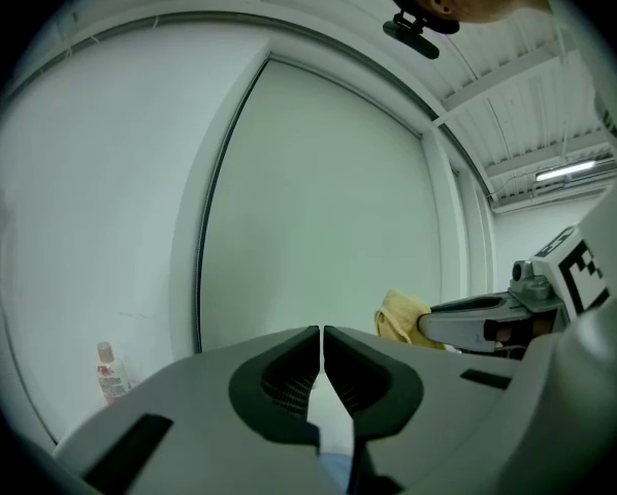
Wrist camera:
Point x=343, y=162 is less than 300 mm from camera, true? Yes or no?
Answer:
No
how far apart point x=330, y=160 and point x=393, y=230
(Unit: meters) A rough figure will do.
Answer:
Around 0.52 m
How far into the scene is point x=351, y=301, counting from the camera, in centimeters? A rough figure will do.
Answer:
Around 65 cm
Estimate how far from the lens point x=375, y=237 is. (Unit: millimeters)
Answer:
Around 755 mm
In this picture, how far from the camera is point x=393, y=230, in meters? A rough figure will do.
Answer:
Around 0.82 m
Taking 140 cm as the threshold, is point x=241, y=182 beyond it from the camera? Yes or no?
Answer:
No
